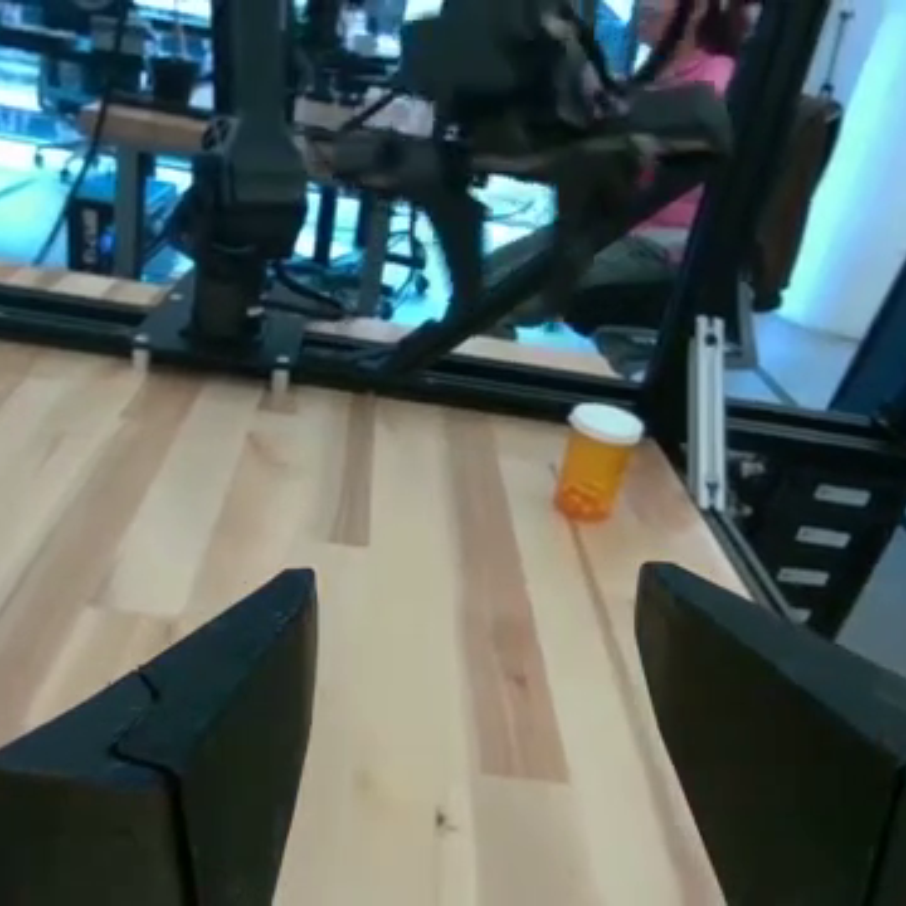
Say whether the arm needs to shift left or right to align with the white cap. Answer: right
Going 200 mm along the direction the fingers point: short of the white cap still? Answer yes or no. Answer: Yes.
